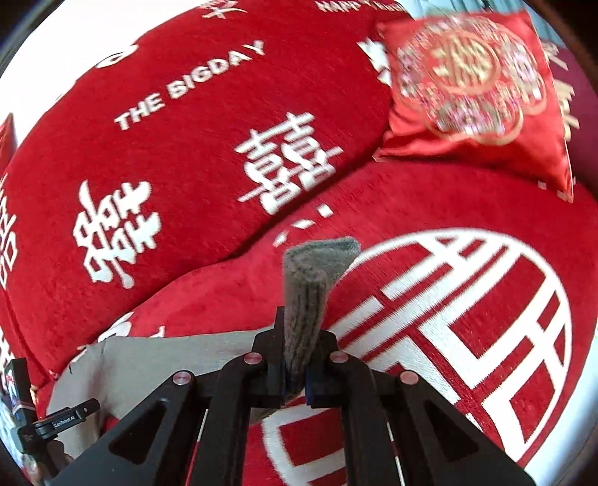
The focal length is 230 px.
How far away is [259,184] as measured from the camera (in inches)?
14.56

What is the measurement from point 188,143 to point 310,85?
247 millimetres

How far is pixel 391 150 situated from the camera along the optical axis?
399 mm

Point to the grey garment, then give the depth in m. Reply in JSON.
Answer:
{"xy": [149, 370], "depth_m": 0.225}

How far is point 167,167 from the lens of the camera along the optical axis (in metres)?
0.33

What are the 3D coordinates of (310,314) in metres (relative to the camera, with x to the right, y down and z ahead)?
(0.005, 0.019, 0.071)

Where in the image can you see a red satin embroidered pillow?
(471, 93)

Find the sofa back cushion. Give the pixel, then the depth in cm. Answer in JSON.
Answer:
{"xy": [167, 156], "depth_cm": 32.1}

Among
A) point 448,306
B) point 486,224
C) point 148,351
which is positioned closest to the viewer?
point 448,306

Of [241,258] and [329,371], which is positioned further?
[241,258]

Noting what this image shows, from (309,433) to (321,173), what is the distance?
1.230ft

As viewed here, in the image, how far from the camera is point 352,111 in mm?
368

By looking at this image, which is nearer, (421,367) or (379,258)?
(421,367)

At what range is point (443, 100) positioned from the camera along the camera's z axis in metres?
0.26

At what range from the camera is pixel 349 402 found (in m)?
0.06

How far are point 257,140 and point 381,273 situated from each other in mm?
291

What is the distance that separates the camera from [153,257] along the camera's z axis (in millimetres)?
349

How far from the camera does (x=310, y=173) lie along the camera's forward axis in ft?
1.24

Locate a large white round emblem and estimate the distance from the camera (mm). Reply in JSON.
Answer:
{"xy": [485, 318], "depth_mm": 139}

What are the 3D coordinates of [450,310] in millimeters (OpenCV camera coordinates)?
(137, 47, 162)

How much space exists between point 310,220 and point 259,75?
292 millimetres
